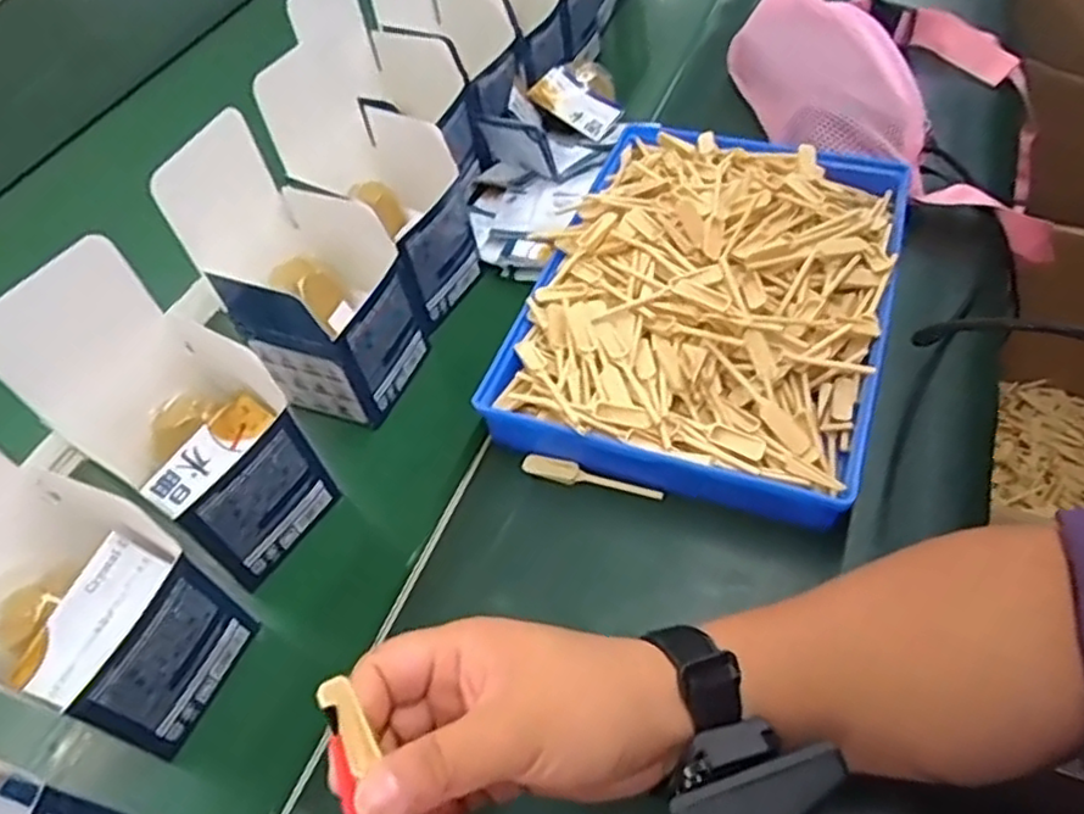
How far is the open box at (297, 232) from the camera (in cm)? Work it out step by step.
Opposite edges: (204, 125), (396, 401)
Actual size ≈ 21.3 cm
Size in the image = √((396 − 204)² + (401 − 125)²) = 336 px
Focal length ≈ 770 px
Depth = focal length × actual size ÷ size in the image = 770 × 21.3 ÷ 336 = 48.8 cm
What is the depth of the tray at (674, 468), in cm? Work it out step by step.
Opposite edges: (478, 384), (862, 479)
Actual size ≈ 27.5 cm
Size in the image = √((862 − 478)² + (479 − 384)²) = 396 px
Depth = focal length × actual size ÷ size in the image = 770 × 27.5 ÷ 396 = 53.5 cm
